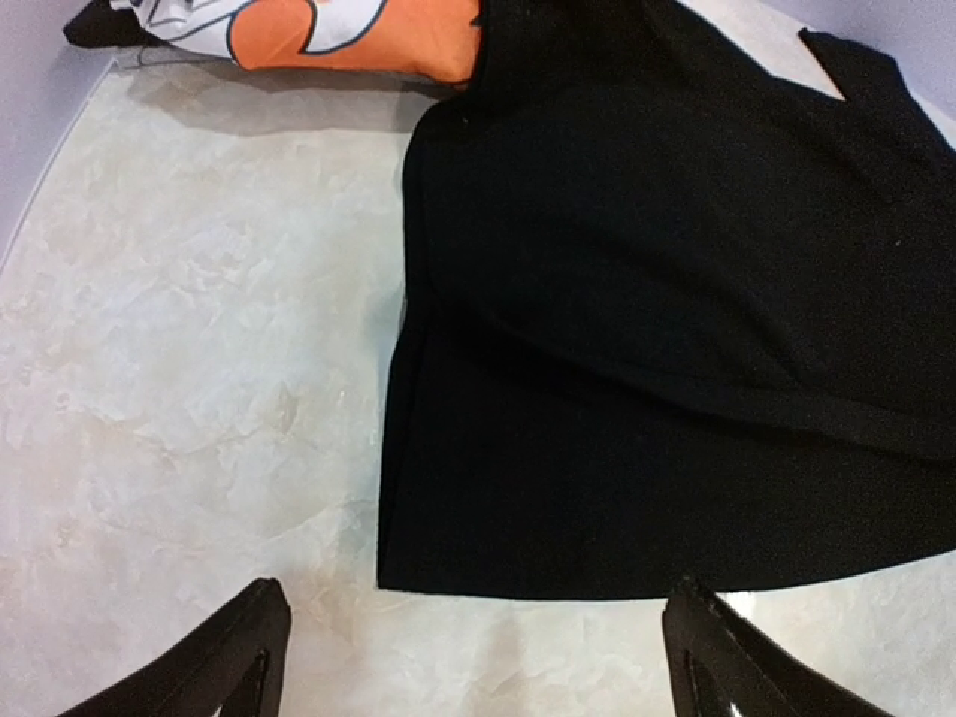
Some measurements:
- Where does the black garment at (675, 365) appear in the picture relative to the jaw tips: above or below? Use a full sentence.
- The black garment at (675, 365) appears above the jaw tips in the picture.
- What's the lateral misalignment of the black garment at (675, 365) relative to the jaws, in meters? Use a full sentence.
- Lining my fingers up with the black garment at (675, 365) takes a sideways move of 0.092 m to the right.
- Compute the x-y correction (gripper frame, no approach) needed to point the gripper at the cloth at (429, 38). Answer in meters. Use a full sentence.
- In the gripper's own frame, pointing the fingers straight at the cloth at (429, 38) calls for a shift of 0.021 m to the left and 0.131 m up.
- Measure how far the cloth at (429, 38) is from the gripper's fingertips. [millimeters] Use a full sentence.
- The cloth at (429, 38) sits 223 mm from the gripper's fingertips.
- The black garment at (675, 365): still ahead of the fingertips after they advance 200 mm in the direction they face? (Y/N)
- N
